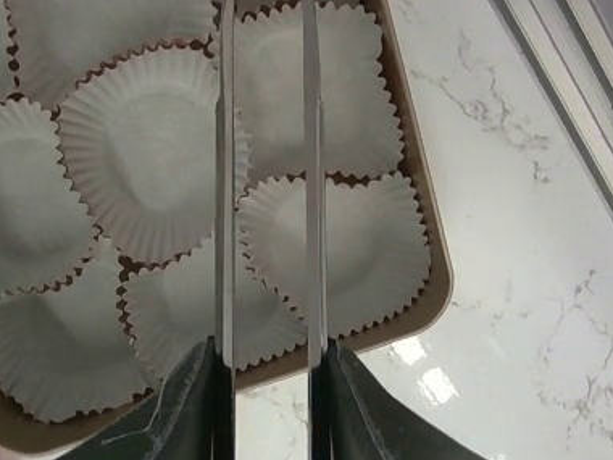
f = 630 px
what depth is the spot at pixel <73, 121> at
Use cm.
about 23.3 centimetres
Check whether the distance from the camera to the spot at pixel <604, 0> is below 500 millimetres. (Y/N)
Y
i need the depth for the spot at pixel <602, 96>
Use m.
about 0.329 metres
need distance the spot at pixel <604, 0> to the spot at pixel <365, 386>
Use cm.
about 27.4 centimetres
